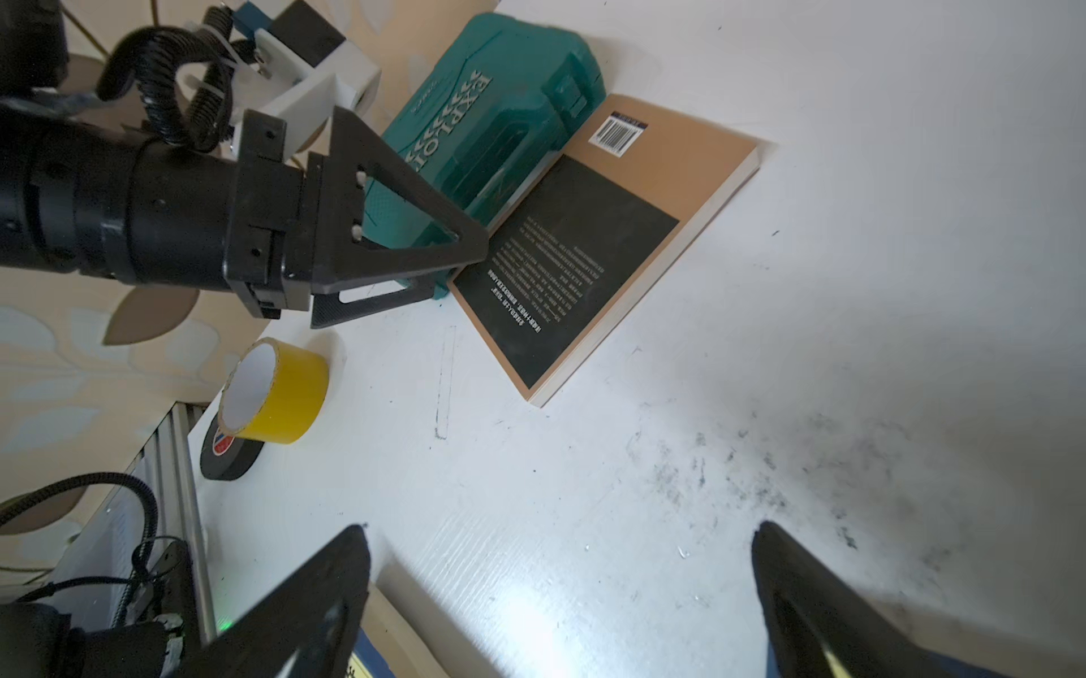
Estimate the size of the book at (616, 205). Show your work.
Physical size ≈ 21.0 cm
Opposite edges: (489, 346), (694, 119)
Size in pixels = √((694 - 489)² + (346 - 119)²) = 306 px
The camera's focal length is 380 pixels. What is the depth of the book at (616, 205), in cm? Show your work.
Depth = focal length × physical size / size in pixels = 380 × 21.0 / 306 = 26.1 cm
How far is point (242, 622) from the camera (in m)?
0.063
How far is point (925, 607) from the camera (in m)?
0.147
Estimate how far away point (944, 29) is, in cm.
22.8
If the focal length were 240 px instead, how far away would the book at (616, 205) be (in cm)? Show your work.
Depth = focal length × physical size / size in pixels = 240 × 21.0 / 306 = 16.5 cm
